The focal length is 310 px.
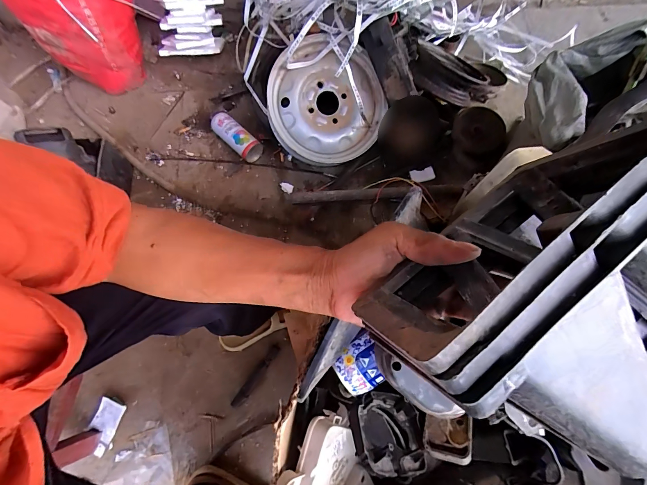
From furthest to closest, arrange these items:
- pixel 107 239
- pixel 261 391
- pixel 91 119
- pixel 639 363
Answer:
pixel 91 119, pixel 261 391, pixel 107 239, pixel 639 363

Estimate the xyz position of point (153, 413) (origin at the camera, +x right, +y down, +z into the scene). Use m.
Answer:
(-0.379, 0.381, 0.698)

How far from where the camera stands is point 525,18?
3.433 ft

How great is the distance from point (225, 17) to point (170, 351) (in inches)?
38.80

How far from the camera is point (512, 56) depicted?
39.36 inches

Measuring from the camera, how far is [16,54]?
1.032m

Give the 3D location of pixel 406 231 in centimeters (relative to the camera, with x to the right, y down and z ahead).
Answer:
(5.7, -0.8, 21.6)

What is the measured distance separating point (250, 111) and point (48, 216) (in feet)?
2.737

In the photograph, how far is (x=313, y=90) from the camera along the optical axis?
2.673 ft

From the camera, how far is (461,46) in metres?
0.910

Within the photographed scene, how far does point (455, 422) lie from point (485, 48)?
1071 millimetres

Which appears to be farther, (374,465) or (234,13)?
(234,13)

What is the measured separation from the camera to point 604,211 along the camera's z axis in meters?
0.131

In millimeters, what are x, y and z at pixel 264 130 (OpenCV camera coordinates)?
(-173, -327, 913)

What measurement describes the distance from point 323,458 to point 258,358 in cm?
42.0

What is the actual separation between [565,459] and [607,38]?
62.2 cm

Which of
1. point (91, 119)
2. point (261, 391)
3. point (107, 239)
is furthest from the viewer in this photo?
point (91, 119)

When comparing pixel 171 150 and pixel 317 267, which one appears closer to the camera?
pixel 317 267

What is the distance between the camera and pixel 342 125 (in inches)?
32.93

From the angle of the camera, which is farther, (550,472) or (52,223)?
(550,472)

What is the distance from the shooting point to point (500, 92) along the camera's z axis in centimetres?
97.6

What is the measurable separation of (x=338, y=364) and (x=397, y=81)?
65.9cm

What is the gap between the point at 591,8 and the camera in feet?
3.549
